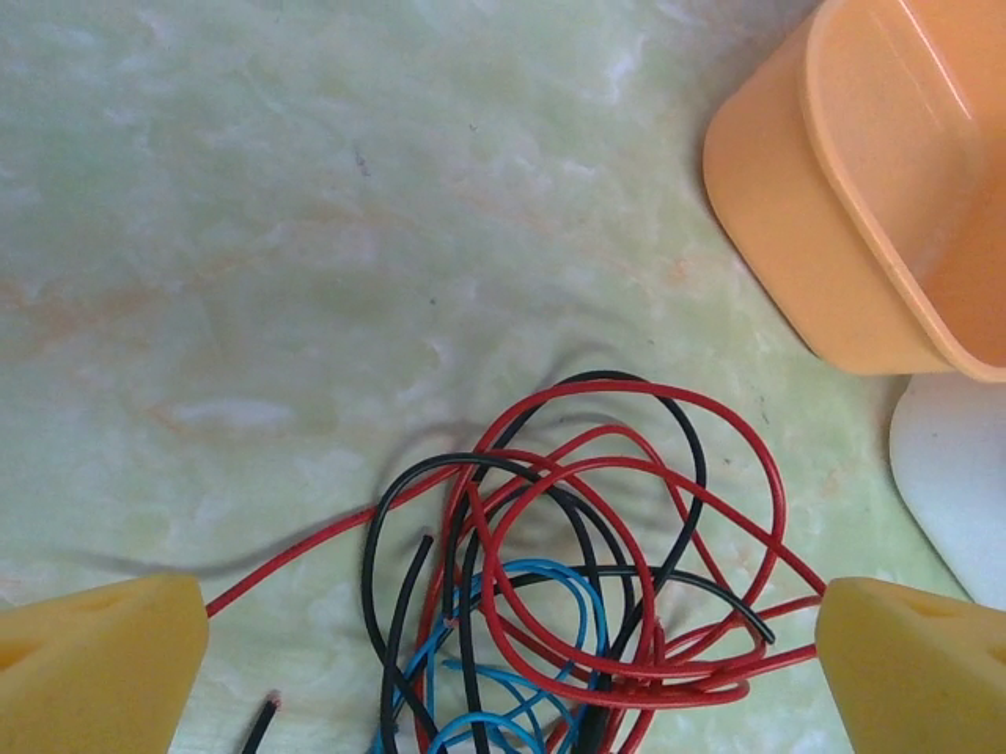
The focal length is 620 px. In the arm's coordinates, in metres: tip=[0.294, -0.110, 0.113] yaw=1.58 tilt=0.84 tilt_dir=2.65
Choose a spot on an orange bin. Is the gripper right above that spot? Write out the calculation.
Orange bin: at (854, 266)
Spot straight below the gripper: (355, 535)
Offset right in the image ≈ 0.162 m
Offset up in the image ≈ 0.096 m
Image right, in the arm's axes = (cos(yaw), sin(yaw)) = (cos(1.58), sin(1.58)) = (-0.009, 1.000)
Image up, in the arm's axes = (-sin(yaw), cos(yaw)) = (-1.000, -0.009)
Move = offset right * image right + offset up * image up = 0.162 * (-0.009, 1.000) + 0.096 * (-1.000, -0.009) = (-0.097, 0.161) m
New position = tip + move = (0.294, -0.110) + (-0.097, 0.161) = (0.197, 0.051) m
Distance to move = sqrt((-0.097)^2 + 0.161^2) = 0.188 m
Lined up (within 0.02 m)? 0.188 >= 0.02, so no
